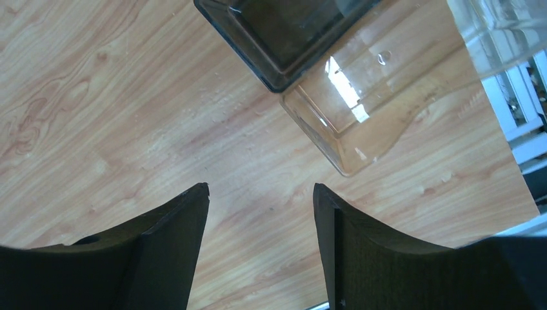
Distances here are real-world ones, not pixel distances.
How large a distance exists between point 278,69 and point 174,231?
0.594 feet

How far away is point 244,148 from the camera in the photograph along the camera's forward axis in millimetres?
276

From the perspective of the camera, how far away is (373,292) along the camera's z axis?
6.2 cm

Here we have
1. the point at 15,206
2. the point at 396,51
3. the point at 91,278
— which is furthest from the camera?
the point at 15,206

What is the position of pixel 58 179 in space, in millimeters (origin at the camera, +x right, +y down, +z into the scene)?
(-241, 29, 311)

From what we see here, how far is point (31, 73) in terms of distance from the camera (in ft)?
0.865

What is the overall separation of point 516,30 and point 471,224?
0.186 m

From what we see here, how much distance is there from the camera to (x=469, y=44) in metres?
0.223

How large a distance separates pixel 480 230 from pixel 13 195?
0.528m

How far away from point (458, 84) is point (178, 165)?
27.3cm

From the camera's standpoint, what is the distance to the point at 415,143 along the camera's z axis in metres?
0.259

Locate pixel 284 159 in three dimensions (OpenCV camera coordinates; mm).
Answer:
(13, 6, 276)

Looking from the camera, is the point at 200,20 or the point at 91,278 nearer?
the point at 91,278

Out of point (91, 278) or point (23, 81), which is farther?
point (23, 81)

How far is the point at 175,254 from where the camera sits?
0.322 ft

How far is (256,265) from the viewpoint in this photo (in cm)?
33.6

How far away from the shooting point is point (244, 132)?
26.9 centimetres

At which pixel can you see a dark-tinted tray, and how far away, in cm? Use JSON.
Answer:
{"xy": [284, 39], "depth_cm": 23.2}
